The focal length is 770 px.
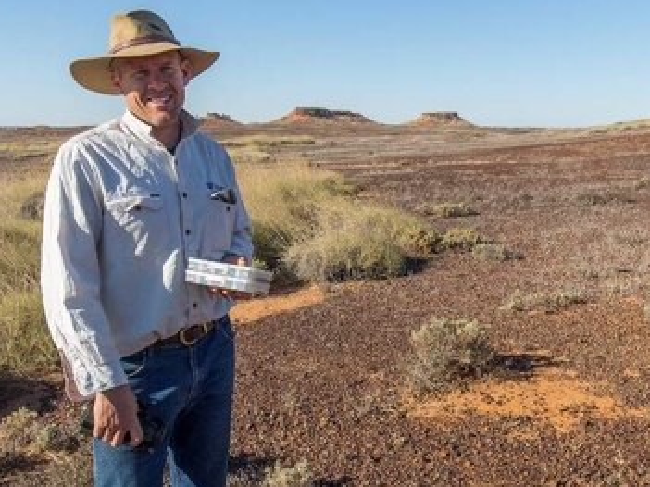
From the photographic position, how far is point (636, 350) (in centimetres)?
602

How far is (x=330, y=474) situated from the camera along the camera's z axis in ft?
13.9

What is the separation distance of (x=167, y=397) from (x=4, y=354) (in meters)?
4.53

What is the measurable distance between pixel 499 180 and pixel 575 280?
15733 mm

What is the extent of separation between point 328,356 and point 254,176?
29.3 feet

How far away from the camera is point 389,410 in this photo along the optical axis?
16.7 feet

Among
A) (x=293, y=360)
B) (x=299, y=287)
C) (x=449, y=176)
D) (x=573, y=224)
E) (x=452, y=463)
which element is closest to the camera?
(x=452, y=463)

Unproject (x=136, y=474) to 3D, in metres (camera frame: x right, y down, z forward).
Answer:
(-0.54, 0.68, 2.32)

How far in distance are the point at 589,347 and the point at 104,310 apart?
4906 mm

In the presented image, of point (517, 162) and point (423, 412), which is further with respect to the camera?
point (517, 162)

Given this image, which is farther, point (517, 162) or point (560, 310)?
point (517, 162)

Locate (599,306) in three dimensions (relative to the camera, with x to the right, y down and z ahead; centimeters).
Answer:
(278, 64, 743)

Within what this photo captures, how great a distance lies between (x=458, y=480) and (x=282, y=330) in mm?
3422

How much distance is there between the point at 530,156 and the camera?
3604cm

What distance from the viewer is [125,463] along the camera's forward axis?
231cm

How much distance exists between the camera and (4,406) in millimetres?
5636

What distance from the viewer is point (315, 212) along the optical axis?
480 inches

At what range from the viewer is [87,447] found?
468 cm

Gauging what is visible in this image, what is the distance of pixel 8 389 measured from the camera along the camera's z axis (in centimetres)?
593

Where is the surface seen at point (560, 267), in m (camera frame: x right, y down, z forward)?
(3.04, 0.31, 9.54)

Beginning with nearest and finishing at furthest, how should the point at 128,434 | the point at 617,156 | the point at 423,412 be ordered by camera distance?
the point at 128,434, the point at 423,412, the point at 617,156

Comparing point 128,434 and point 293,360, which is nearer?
point 128,434

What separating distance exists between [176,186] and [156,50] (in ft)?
1.26
